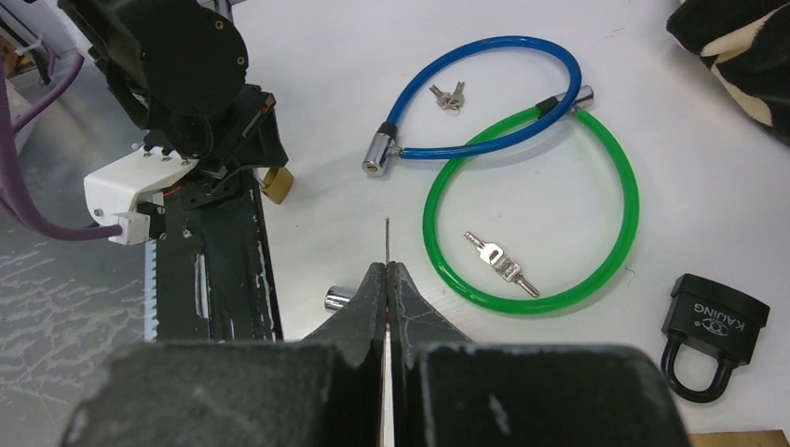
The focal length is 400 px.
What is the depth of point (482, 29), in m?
0.514
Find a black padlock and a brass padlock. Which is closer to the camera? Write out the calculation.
Black padlock: at (716, 318), depth ~ 29.0 cm
Brass padlock: at (278, 179), depth ~ 42.2 cm
Comparison: 29.0 < 42.2
Answer: black padlock
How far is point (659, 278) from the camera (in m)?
0.334
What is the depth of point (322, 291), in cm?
37.9
